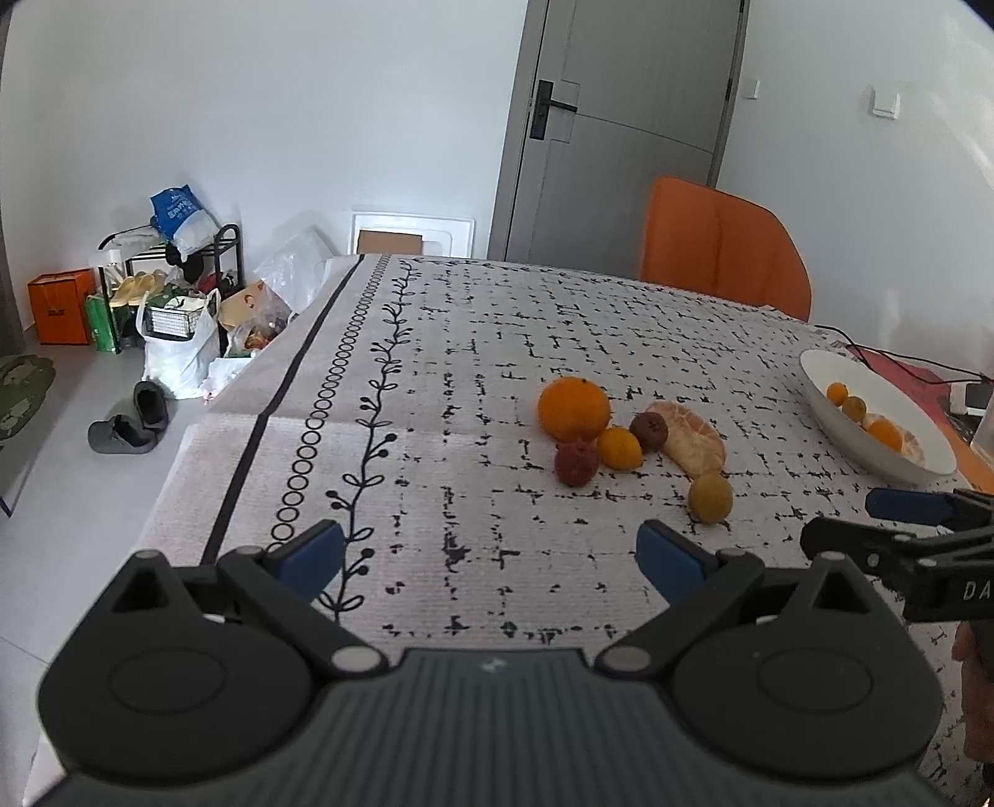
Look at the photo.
**Question:** With fingers that open to 1 cm, is the red fruit at x=576, y=463 narrow enough for the gripper to close around it? (Y/N)
**Answer:** N

**Question:** The camera is staying still. Which way should the brown fruit at x=648, y=431 move so it's centred from side to side in the photo?
**Answer:** Left

